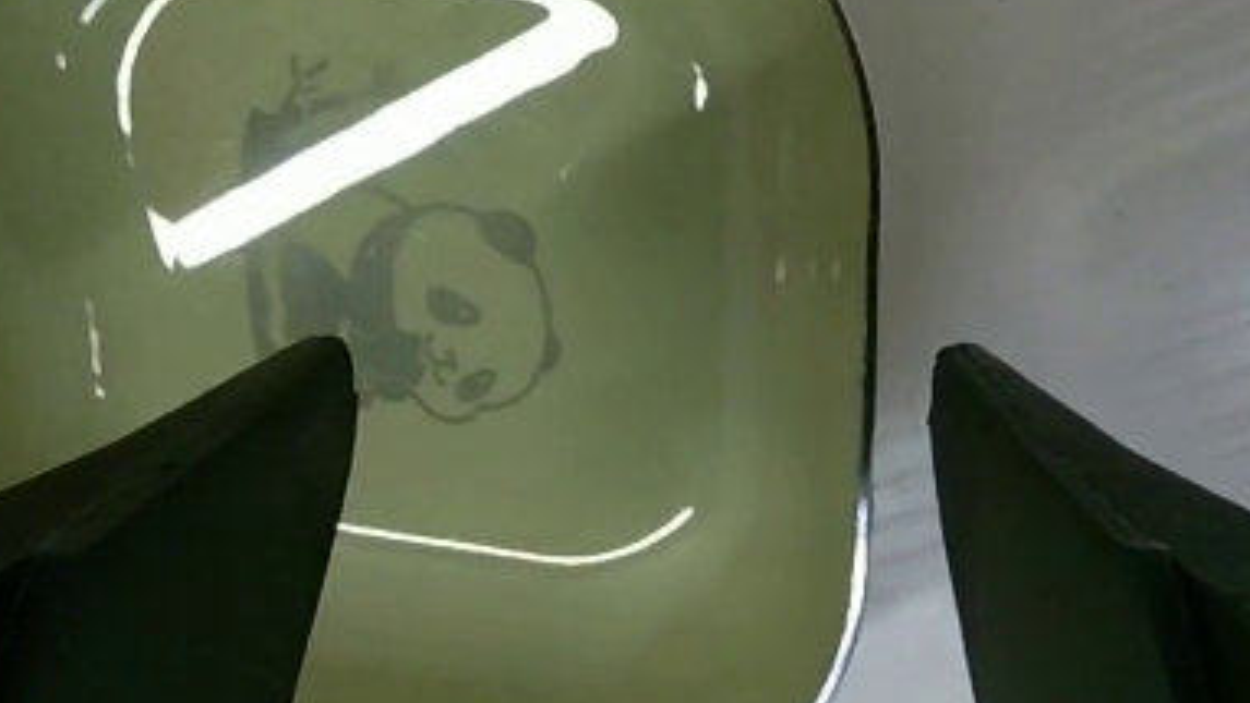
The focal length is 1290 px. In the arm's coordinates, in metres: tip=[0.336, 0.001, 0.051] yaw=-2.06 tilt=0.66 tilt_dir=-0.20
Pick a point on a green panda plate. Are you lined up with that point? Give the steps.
Green panda plate: pixel (332, 217)
Going straight down, the gripper lands at: (702, 283)
Offset right in the image ~ -0.057 m
Offset up in the image ~ 0.006 m
Image right, in the arm's axes = (cos(yaw), sin(yaw)) = (cos(-2.06), sin(-2.06)) = (-0.470, -0.883)
Image up, in the arm's axes = (-sin(yaw), cos(yaw)) = (0.883, -0.470)
Move = offset right * image right + offset up * image up = -0.057 * (-0.470, -0.883) + 0.006 * (0.883, -0.470) = (0.032, 0.048) m
Goal = tip + move = (0.336, 0.001) + (0.032, 0.048) = (0.368, 0.049) m
Distance to move = sqrt(0.032**2 + 0.048**2) = 0.058 m
Lined up (within 0.02 m)? 0.058 >= 0.02, so no
